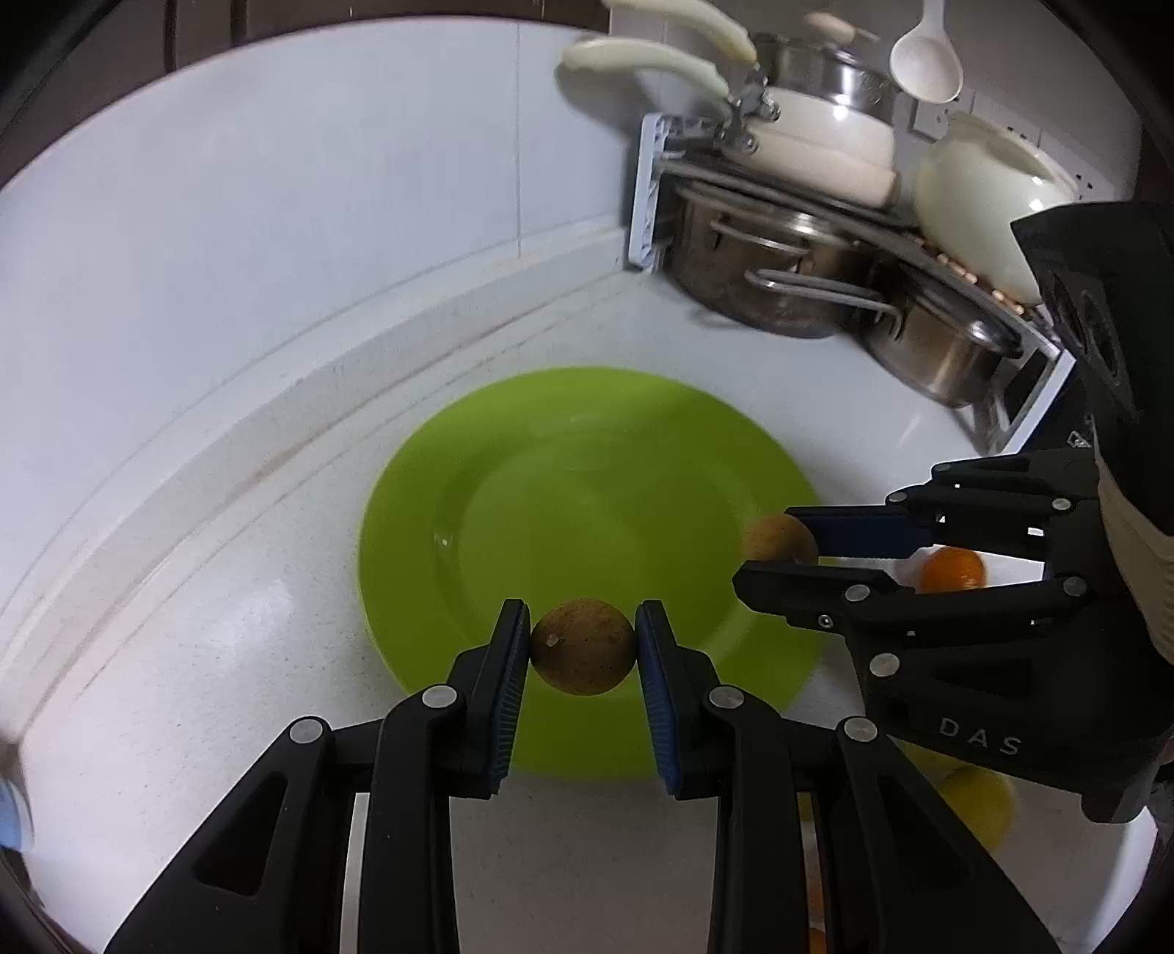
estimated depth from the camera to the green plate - 23 centimeters
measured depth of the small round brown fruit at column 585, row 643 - 10 centimeters
